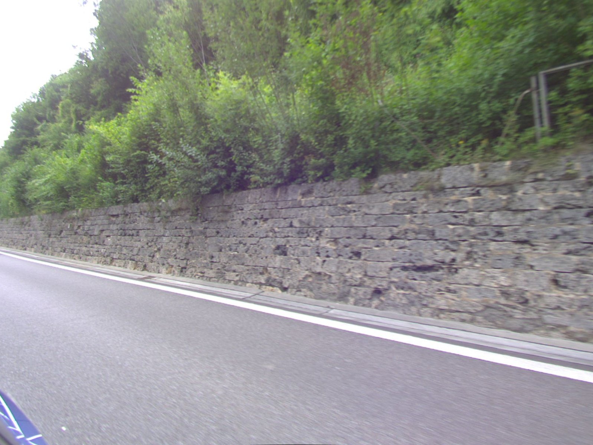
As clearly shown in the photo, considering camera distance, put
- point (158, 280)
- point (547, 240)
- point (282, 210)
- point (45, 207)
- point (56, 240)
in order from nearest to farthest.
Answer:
point (547, 240) → point (282, 210) → point (158, 280) → point (56, 240) → point (45, 207)

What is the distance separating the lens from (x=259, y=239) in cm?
837

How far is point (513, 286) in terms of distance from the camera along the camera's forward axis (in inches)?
192

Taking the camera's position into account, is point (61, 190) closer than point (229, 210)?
No

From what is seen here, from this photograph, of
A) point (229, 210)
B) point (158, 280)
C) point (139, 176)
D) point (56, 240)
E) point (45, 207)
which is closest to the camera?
point (229, 210)

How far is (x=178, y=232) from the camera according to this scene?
1083 cm

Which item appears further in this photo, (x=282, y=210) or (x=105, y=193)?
(x=105, y=193)

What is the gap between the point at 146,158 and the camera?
12.6 metres

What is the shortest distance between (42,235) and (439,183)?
74.6 ft

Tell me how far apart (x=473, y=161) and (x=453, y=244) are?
130cm

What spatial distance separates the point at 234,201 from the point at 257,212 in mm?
1082

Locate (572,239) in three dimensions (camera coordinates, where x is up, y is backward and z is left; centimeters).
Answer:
(-20, -456, -342)

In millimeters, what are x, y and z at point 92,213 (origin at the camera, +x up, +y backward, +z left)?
(405, -16290, 8999)

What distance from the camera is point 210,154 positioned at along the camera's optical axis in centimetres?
1038

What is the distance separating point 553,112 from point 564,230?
2283 mm

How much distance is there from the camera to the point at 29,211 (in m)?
25.5

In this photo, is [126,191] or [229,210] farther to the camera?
[126,191]

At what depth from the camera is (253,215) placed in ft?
28.5

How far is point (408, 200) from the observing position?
6135mm

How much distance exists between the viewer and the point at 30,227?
24085 millimetres

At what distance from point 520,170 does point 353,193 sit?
2.76 metres

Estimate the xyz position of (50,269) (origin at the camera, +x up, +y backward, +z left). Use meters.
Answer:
(-1.73, -14.23, 9.44)

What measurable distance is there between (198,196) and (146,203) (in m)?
3.64
